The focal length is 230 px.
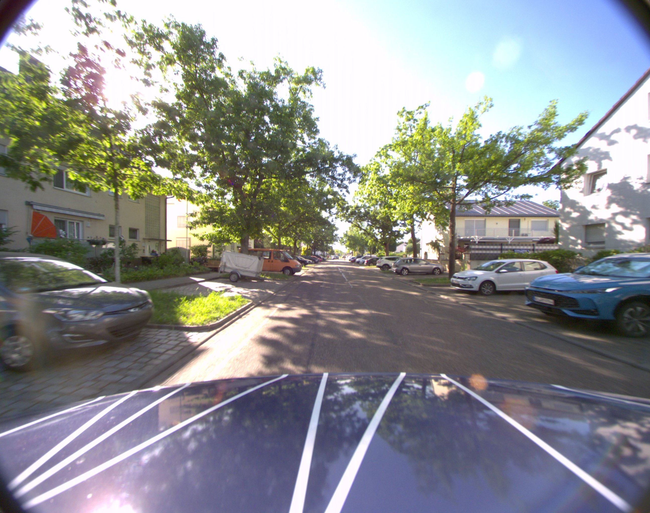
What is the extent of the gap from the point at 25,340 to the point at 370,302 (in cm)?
764

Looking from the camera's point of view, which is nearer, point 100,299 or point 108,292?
point 100,299

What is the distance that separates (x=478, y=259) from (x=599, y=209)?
7.51m

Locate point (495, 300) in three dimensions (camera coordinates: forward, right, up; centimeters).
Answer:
(903, 669, -163)

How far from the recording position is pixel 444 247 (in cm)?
2805

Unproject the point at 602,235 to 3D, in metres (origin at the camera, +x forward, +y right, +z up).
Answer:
(11.66, 14.11, 1.21)

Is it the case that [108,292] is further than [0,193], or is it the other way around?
[0,193]

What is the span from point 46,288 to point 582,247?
67.6 feet

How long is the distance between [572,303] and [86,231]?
20684 millimetres

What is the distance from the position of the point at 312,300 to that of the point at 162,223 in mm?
17190

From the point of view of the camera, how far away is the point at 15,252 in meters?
10.1

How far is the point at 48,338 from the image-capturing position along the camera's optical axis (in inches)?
113

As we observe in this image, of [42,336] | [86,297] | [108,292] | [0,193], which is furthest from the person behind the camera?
[0,193]

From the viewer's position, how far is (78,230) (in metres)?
12.9

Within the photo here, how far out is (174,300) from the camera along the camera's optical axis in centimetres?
704

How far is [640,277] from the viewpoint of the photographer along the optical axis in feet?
15.9

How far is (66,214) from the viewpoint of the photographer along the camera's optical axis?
38.8 feet

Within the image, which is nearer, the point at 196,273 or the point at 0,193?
the point at 0,193

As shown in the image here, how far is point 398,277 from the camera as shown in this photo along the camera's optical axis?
58.9 feet

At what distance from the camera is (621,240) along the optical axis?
424 inches

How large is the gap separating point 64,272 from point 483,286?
39.7 ft

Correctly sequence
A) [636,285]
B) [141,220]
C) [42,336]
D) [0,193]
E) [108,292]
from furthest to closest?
1. [141,220]
2. [0,193]
3. [636,285]
4. [108,292]
5. [42,336]

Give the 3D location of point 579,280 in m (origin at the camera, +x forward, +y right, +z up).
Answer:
(5.73, 6.37, -0.54)
